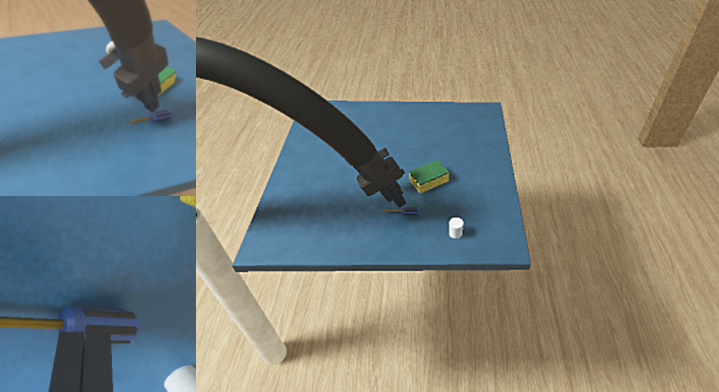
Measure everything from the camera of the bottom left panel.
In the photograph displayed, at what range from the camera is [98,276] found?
0.15m

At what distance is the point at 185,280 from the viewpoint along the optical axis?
0.594 feet

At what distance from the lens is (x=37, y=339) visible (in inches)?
6.20

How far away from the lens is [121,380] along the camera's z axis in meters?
0.22

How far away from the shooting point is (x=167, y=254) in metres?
0.16

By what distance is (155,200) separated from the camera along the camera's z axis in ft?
0.46

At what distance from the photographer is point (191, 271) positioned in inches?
7.04

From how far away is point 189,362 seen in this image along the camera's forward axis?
9.70 inches

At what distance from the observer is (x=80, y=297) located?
0.15 meters
